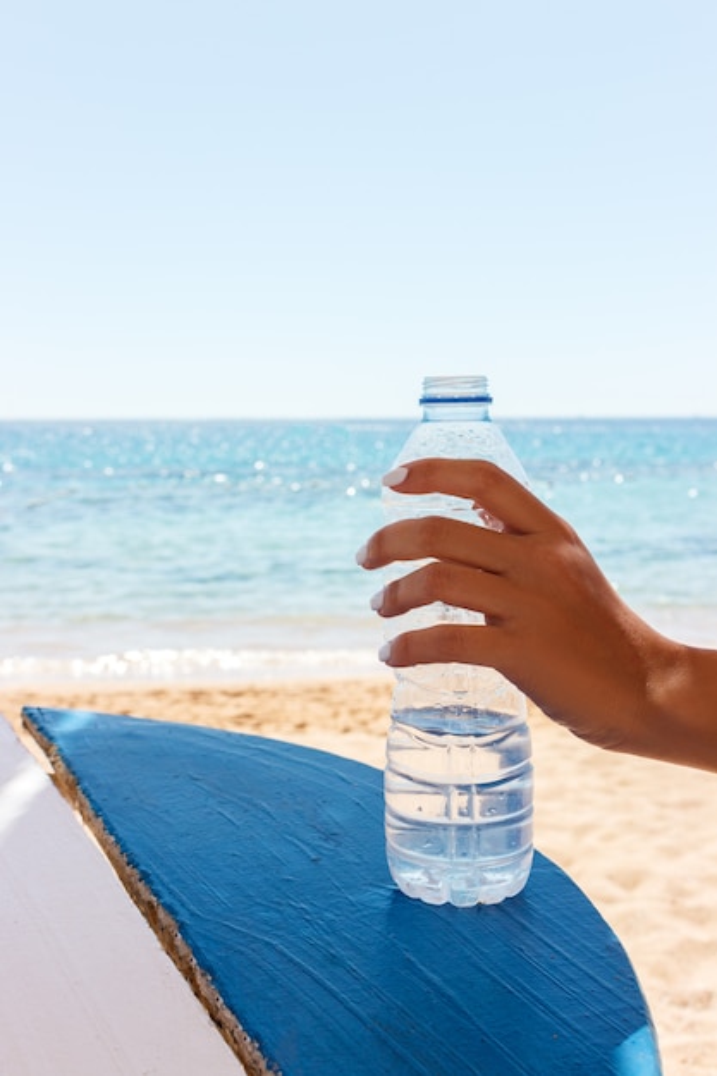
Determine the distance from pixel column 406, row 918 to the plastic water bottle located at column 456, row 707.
12.7 cm
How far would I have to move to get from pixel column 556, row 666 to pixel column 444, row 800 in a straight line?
18.8 cm
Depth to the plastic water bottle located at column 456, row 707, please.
78.8 cm
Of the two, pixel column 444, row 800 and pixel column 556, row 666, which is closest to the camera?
Pixel column 556, row 666
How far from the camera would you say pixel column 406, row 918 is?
68.9 cm
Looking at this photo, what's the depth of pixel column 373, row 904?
70.0 cm
